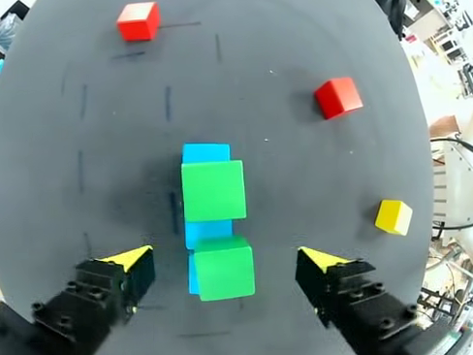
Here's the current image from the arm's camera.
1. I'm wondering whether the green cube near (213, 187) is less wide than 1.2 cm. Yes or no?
No.
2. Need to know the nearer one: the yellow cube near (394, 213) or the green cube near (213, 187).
green cube
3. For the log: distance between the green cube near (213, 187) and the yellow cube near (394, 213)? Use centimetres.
18.9
